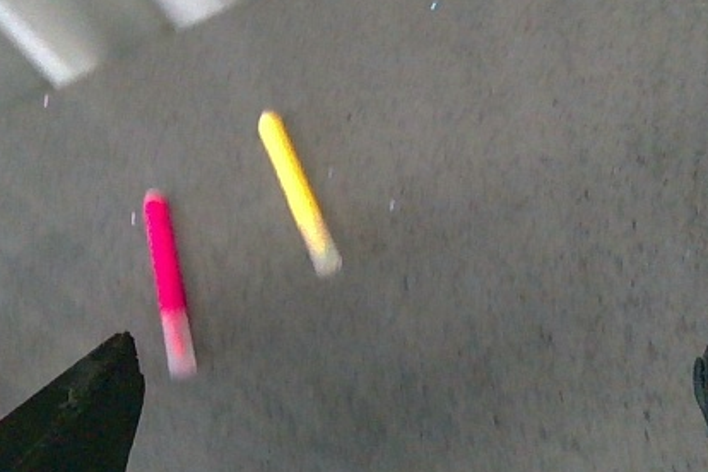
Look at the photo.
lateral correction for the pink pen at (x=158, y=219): Left
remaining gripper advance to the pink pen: 0.307 m
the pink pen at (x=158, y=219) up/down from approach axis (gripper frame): 0.165 m down
